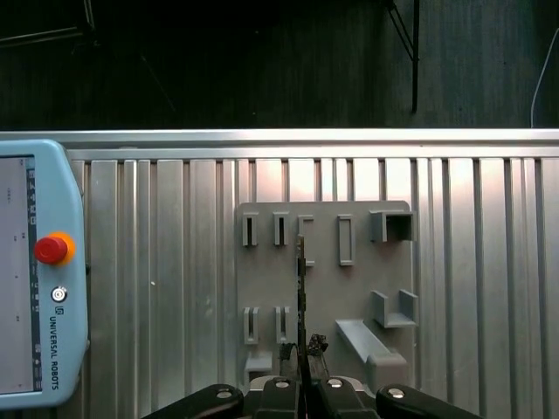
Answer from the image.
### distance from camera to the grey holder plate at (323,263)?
~41.2 cm

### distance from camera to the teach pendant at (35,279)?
~37.9 cm

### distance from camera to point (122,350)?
~41.0 cm

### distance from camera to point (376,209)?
~41.6 cm

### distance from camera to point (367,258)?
~41.3 cm

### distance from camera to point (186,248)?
~41.4 cm

